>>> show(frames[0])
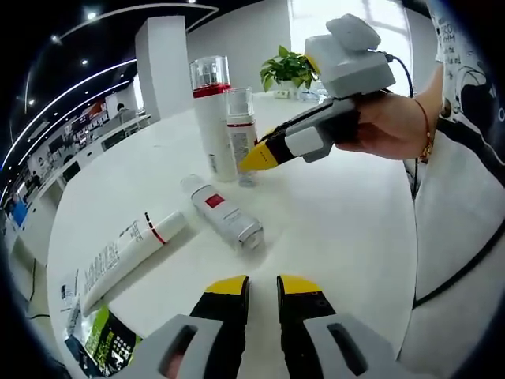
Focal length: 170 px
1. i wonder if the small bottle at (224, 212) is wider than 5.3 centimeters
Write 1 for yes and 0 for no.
0
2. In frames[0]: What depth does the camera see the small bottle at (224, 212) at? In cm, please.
14.2
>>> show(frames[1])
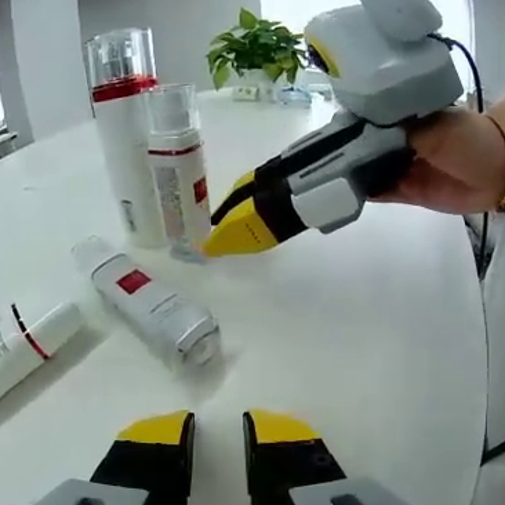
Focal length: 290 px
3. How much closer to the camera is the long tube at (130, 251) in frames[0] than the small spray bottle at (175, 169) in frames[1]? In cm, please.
4.6
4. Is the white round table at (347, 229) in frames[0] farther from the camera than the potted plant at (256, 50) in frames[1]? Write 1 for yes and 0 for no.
0
